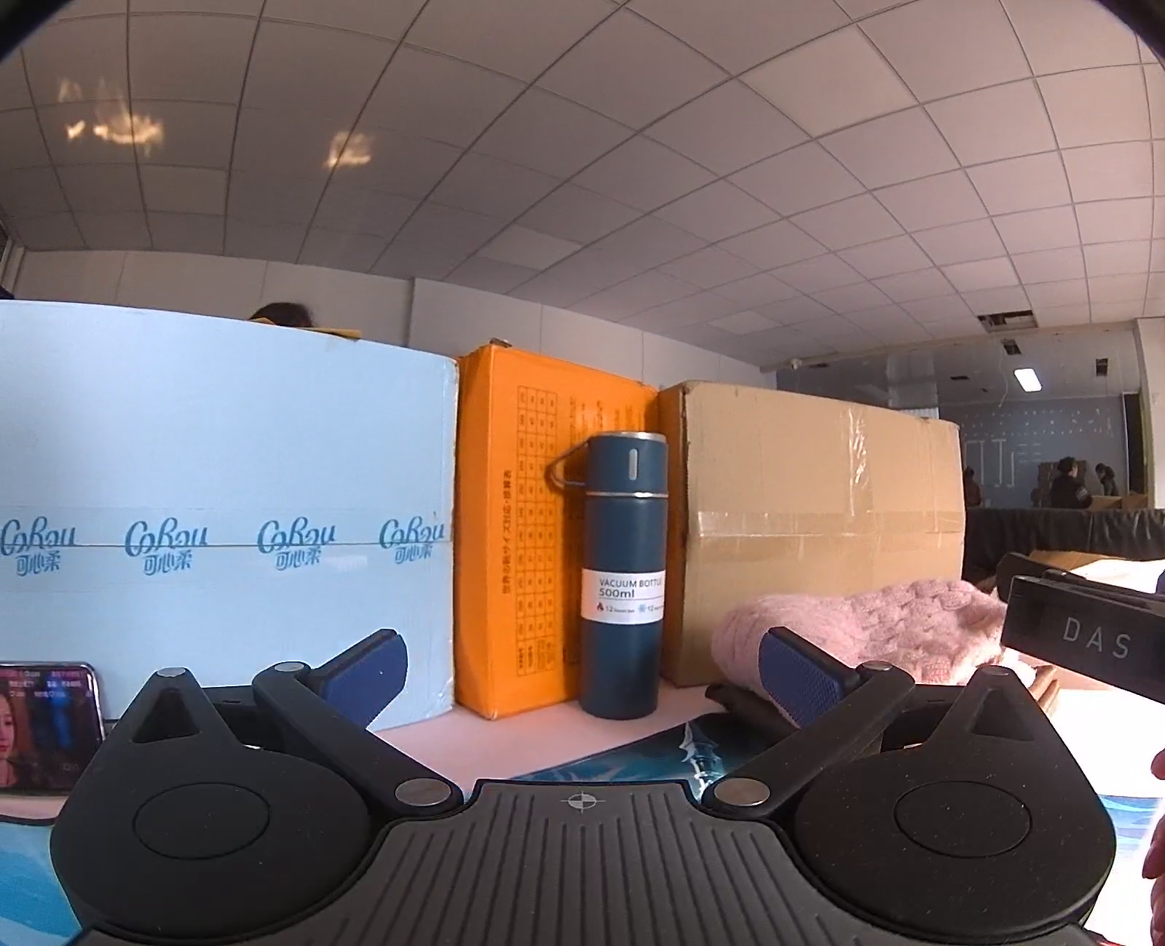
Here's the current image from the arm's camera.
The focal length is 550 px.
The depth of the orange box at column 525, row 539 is 41 centimetres.
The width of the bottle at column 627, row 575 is 6 centimetres.
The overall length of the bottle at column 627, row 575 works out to 22 centimetres.
